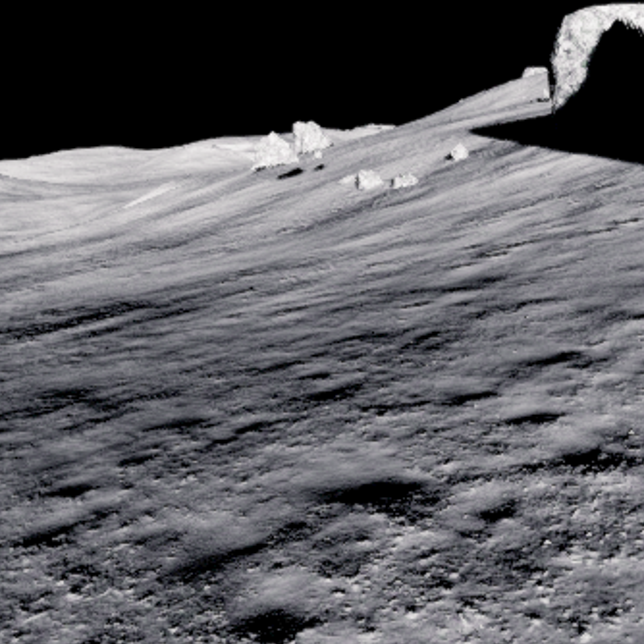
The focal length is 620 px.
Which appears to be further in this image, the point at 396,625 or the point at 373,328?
the point at 373,328

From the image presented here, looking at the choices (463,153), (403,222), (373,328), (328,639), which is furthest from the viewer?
(463,153)

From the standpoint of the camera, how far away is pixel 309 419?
8943 millimetres

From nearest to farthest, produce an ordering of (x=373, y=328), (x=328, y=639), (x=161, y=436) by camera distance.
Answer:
(x=328, y=639) → (x=161, y=436) → (x=373, y=328)

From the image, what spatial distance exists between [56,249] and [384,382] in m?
62.7

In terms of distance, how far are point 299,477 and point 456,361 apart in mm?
3792

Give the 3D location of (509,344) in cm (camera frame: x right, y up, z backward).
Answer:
(316, -33, -1026)

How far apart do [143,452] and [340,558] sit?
419cm

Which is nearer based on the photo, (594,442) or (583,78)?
(594,442)

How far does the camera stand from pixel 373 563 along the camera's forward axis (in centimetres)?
560

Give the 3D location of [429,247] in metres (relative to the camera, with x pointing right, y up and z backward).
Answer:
(3.69, 2.60, -20.71)

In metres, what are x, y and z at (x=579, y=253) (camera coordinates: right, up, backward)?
(6.54, 1.77, -15.15)

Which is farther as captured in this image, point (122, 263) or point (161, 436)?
point (122, 263)

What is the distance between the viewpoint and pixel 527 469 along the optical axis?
656 centimetres

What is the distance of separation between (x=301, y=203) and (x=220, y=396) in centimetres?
3717

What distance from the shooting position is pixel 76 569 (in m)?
6.39

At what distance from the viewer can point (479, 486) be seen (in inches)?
253

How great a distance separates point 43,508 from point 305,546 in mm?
3643

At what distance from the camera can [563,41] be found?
3046 centimetres

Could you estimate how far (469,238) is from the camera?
2056 centimetres

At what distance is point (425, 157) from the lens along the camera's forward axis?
155 feet

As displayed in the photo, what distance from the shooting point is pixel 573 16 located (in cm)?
3019

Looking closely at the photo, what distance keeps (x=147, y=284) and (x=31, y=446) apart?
20.3 metres
